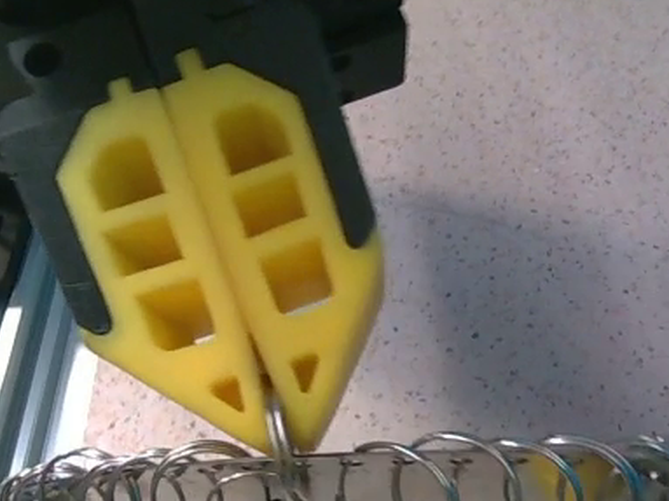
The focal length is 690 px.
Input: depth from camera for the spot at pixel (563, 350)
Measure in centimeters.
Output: 33.7
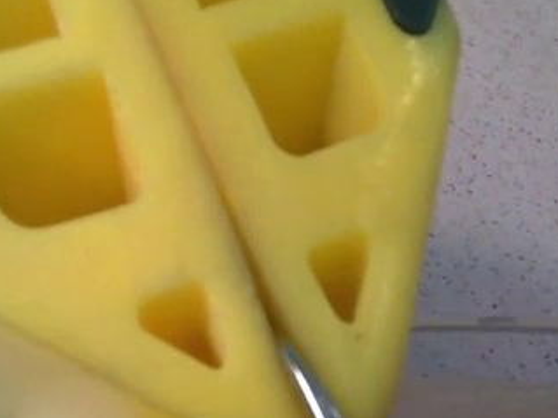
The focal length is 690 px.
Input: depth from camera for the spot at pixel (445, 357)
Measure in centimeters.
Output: 33.2
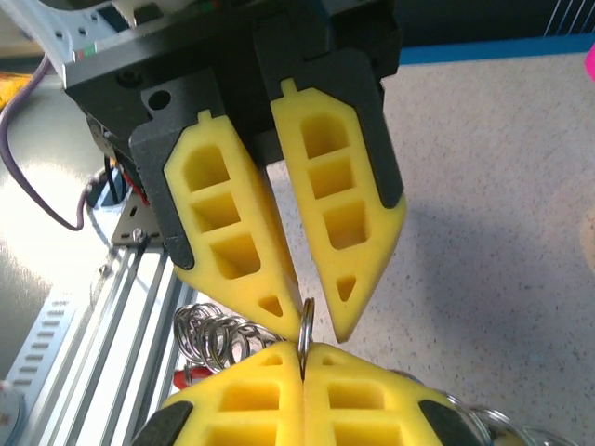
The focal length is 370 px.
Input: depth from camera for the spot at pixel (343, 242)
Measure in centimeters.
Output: 9.7
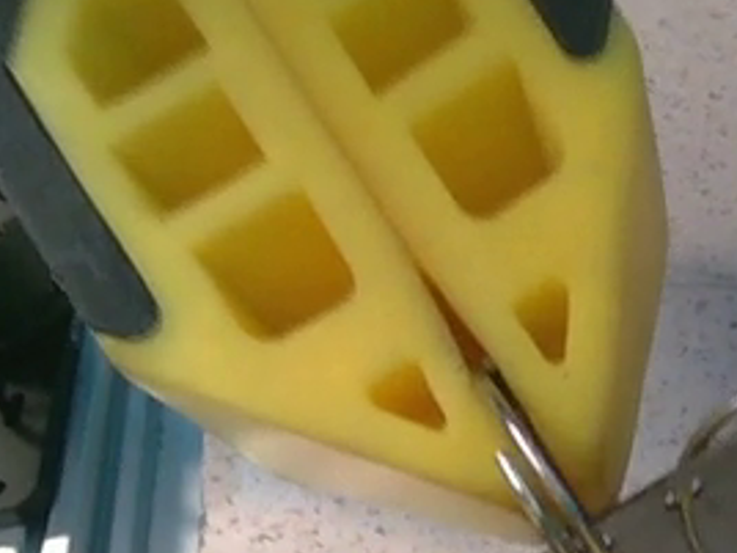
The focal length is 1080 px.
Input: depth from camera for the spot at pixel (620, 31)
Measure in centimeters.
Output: 8.9
